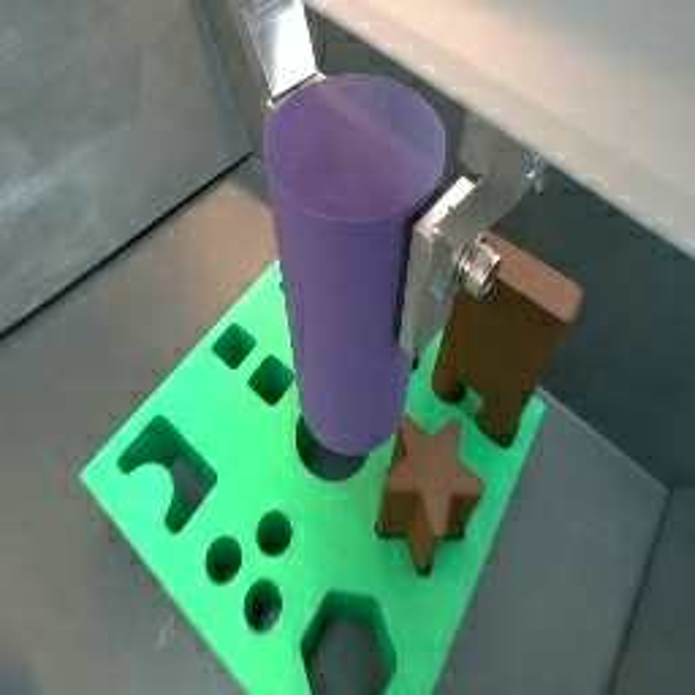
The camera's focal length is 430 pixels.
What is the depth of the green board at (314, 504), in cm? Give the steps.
Actual span: about 23.6 cm
Edge pixels: (137, 414), (473, 586)
Span in pixels = sqrt((473 - 137)^2 + (586 - 414)^2) = 377 px
Depth = focal length * actual span / span in pixels = 430 * 23.6 / 377 = 26.9 cm
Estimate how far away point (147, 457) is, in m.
0.305
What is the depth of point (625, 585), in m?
0.299
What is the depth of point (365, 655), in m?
0.270
